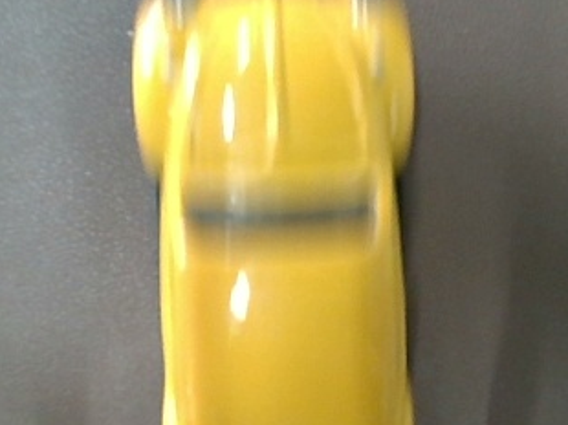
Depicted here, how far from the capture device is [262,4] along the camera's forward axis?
0.110m

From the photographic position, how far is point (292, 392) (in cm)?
11.3

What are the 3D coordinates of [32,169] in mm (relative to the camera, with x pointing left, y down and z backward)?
(48, -8, -137)

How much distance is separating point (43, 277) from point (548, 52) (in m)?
0.108

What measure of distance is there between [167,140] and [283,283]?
0.100ft

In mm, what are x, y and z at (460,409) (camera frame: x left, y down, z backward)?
(-37, 41, -146)

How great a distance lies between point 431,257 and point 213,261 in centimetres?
5.0

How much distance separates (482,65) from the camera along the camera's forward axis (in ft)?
0.448

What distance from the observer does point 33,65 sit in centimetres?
13.5

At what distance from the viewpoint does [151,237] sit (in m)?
0.140

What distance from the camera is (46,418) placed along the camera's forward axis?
14.4 cm

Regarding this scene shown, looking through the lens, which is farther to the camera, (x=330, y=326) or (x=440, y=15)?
(x=440, y=15)

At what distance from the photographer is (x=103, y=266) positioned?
14.0 cm

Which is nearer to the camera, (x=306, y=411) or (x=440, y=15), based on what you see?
(x=306, y=411)

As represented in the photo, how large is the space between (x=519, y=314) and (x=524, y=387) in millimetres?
16

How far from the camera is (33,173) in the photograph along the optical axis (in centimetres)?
13.7

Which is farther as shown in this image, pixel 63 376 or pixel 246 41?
pixel 63 376

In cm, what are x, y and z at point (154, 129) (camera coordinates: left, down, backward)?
(2.1, -1.4, -11.9)

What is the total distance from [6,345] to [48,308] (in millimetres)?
11

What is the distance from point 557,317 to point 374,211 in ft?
0.181

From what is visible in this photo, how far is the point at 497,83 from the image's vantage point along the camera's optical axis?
13.7 cm
